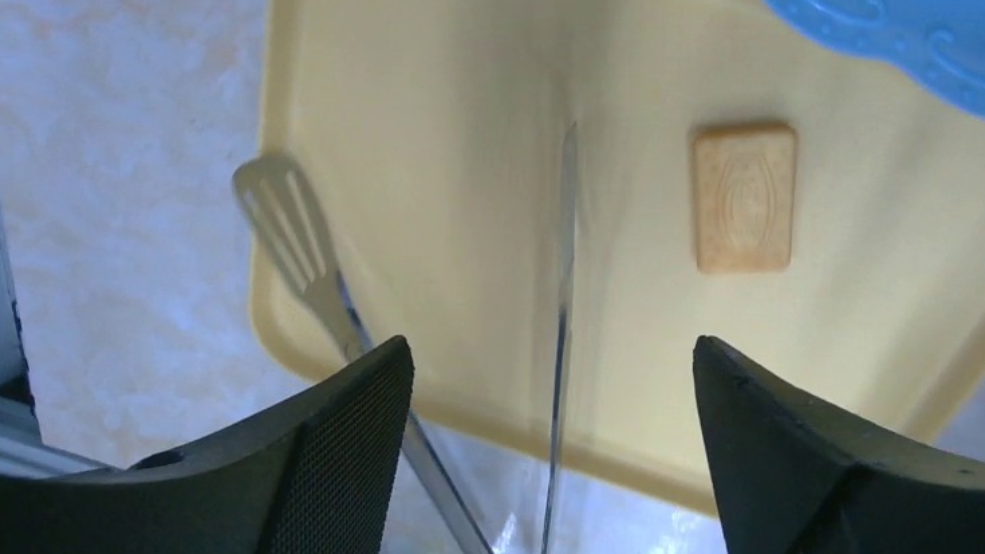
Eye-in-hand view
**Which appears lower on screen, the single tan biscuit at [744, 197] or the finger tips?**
the finger tips

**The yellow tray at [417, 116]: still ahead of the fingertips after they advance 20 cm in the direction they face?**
no

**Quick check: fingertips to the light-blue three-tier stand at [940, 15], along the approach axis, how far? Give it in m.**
0.098 m

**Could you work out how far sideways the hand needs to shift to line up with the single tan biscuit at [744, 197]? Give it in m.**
0.072 m to the right

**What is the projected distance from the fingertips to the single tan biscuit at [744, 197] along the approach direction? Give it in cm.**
8.2 cm

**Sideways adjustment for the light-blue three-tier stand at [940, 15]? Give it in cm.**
12.2 cm to the right

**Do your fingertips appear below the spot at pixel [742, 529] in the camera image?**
no

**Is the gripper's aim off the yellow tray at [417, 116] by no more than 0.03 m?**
no

